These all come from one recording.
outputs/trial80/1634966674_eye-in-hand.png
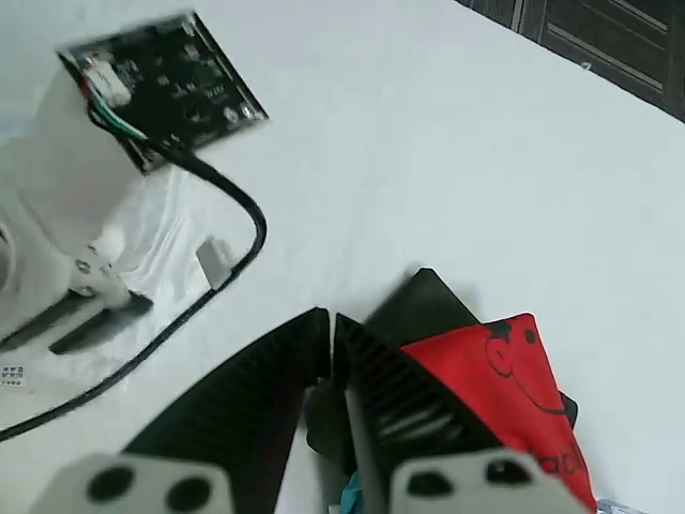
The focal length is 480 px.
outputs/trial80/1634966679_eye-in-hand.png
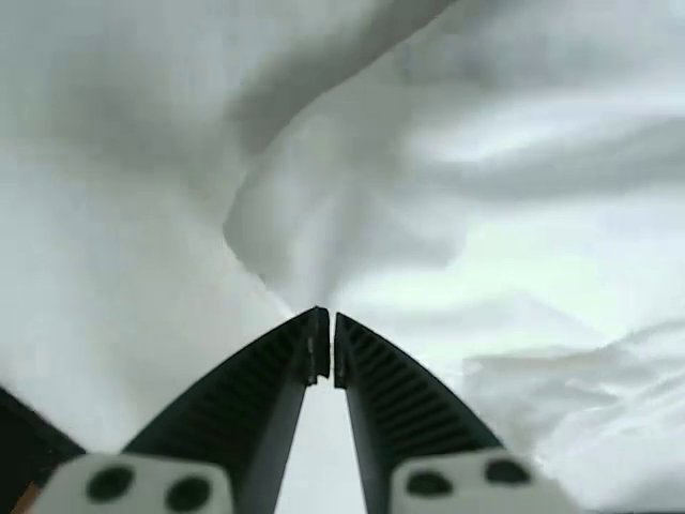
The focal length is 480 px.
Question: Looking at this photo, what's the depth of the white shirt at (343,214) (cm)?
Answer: Roughly 17.7 cm.

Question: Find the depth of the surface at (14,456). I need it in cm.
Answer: Roughly 24.0 cm from the viewpoint.

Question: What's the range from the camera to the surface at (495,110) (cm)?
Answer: It's 15.3 cm away.

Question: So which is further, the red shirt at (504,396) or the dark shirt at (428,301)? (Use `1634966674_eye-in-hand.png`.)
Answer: Farther: the dark shirt

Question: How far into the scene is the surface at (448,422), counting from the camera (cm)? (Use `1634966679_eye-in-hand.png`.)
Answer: It's about 9.2 cm away.

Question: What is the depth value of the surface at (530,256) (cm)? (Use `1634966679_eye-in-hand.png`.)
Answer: Estimated at 18.0 cm.

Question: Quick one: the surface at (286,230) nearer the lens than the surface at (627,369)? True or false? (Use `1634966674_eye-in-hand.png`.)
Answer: True.

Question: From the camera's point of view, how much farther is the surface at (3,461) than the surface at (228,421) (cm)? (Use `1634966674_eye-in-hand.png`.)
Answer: I'd say 17.6 cm.

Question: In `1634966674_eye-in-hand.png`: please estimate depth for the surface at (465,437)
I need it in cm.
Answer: Maybe 8.7 cm.

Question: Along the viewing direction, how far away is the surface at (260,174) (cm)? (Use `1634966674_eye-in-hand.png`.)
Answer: Its depth is about 34.1 cm.

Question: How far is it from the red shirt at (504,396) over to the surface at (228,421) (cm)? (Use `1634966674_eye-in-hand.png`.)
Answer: 24.3 cm or so.

